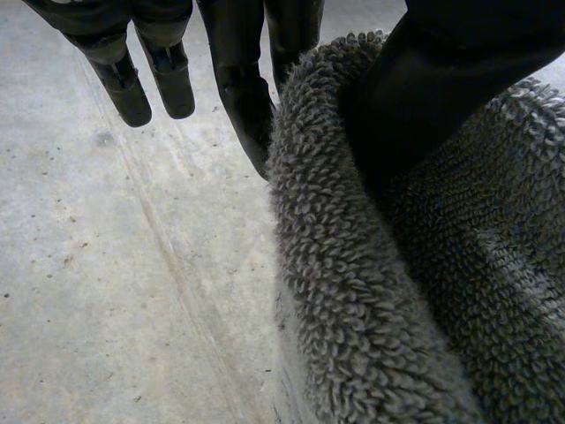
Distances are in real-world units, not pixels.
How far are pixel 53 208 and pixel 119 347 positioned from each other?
0.319 metres

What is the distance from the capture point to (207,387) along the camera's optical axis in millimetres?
589

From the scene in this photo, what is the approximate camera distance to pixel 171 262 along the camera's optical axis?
2.273 feet

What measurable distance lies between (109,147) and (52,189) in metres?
0.157

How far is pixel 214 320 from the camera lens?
65.2cm

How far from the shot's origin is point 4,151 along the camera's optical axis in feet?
2.407

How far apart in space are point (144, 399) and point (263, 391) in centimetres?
19.7

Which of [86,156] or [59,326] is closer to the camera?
[59,326]

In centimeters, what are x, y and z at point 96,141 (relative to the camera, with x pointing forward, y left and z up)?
(80.3, 43.6, 17.1)

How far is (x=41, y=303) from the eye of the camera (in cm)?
59.7

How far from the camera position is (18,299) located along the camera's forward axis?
59.1 cm

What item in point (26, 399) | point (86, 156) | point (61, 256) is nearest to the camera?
point (26, 399)

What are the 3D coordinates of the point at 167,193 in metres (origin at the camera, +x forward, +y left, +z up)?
(0.775, 0.260, 0.049)

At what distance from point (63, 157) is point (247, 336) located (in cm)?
56.1

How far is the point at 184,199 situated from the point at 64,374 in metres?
0.391

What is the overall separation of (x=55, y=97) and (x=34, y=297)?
0.512m

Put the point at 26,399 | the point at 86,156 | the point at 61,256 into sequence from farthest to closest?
the point at 86,156, the point at 61,256, the point at 26,399

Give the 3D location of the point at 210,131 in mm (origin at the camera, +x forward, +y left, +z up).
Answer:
(904, 190, 219)

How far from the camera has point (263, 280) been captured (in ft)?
2.357

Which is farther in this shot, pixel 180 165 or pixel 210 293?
pixel 180 165

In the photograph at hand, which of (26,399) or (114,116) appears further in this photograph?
(114,116)

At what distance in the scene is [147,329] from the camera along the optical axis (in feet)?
2.020

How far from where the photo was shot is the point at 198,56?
104.7 cm
